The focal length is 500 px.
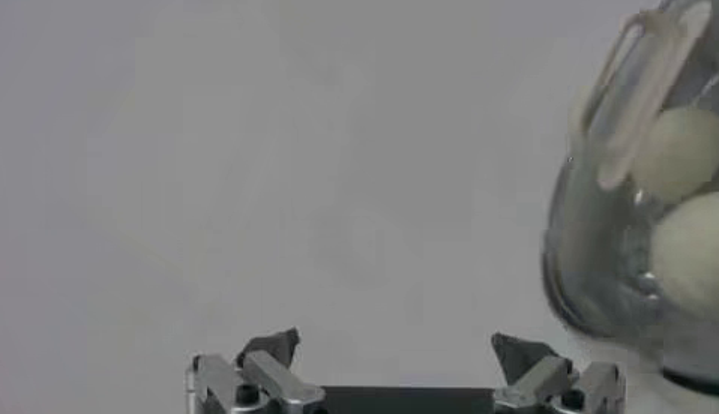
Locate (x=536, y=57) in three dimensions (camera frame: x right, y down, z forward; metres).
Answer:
(0.215, -0.181, 0.593)

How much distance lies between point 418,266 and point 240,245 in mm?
220

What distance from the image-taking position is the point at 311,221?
23.91 inches

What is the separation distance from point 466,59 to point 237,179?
0.311 metres

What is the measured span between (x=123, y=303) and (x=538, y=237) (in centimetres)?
51.8

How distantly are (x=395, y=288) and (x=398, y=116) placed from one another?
21.1cm

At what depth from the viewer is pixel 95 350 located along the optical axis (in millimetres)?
619

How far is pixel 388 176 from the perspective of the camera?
0.603 meters

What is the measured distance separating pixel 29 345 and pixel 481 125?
0.622 metres

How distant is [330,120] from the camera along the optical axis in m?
0.599

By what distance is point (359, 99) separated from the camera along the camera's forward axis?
0.597m

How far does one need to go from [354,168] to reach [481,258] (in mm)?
192

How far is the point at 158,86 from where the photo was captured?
0.599m

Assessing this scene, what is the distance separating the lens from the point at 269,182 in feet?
1.982

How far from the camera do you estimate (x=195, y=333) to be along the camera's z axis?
0.620 m

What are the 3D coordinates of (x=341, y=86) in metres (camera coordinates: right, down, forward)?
(-0.021, -0.144, 0.597)

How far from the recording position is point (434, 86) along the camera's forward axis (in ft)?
1.955

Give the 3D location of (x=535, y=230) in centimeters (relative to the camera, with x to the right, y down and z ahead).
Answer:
(21.9, 2.9, 60.5)
